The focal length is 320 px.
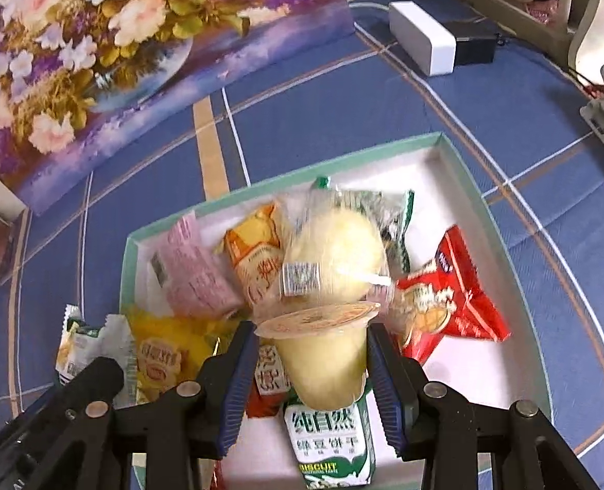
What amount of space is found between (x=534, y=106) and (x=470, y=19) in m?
0.189

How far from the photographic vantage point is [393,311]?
0.157 m

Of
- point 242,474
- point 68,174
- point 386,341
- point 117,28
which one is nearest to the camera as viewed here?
point 386,341

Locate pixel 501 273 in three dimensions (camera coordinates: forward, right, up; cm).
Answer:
(17.5, 12.9, -1.8)

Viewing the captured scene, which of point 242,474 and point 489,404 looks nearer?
point 489,404

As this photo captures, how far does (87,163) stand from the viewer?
1.254ft

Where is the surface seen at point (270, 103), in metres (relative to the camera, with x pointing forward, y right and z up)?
(0.325, -0.036, 0.157)

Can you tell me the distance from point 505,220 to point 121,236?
1.223ft

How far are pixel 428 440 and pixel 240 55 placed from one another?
41.2cm

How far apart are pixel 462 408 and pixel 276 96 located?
341mm

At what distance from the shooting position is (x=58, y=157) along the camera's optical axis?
13.98 inches

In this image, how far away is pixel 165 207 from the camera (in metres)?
0.308

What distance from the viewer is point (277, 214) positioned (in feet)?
0.729

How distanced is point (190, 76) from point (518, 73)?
0.393 metres

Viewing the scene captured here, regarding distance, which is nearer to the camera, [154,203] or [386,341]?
[386,341]

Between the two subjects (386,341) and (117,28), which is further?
(117,28)

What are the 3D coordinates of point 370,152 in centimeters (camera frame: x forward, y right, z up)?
(22.7, 5.2, 6.9)

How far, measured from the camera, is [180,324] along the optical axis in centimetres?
19.4

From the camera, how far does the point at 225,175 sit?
29.9 cm

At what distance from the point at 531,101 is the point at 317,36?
267 mm

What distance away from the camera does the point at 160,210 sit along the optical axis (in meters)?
0.308

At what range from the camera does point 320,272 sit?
0.145m

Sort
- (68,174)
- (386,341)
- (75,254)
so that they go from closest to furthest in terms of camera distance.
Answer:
(386,341) < (75,254) < (68,174)
